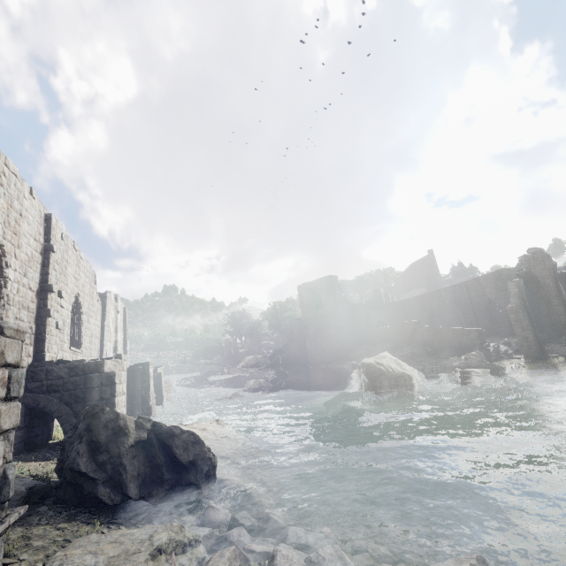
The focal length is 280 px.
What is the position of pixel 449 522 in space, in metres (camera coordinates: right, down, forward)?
(4.02, 5.77, 6.82)

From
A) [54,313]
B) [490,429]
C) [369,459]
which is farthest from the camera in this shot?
[490,429]

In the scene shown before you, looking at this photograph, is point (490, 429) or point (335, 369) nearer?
point (490, 429)

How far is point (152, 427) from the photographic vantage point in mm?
7820

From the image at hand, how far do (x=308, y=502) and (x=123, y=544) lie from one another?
4.59 m

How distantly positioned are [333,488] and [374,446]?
202 inches

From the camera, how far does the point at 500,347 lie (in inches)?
891

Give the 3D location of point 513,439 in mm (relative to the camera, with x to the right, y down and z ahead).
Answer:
(9801, 6678, 12039)

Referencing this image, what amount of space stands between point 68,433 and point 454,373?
22.7 m

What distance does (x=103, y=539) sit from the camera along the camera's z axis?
5152 millimetres

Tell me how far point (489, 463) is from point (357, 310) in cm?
2970

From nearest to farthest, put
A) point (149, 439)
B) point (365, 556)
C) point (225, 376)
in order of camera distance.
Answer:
point (365, 556) < point (149, 439) < point (225, 376)

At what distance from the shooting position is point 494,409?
48.7 ft

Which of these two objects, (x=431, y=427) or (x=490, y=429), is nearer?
(x=490, y=429)

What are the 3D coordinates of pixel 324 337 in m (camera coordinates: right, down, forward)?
(5.56, 7.36, 38.28)

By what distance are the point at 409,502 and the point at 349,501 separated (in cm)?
165

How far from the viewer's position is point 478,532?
6.41 meters

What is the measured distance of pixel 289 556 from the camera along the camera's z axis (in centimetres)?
462

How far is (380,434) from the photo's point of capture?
48.7 ft

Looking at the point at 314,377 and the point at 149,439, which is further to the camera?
the point at 314,377

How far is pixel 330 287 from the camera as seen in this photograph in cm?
3856

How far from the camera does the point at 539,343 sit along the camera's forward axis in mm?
19984

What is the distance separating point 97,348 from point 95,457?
1545 cm
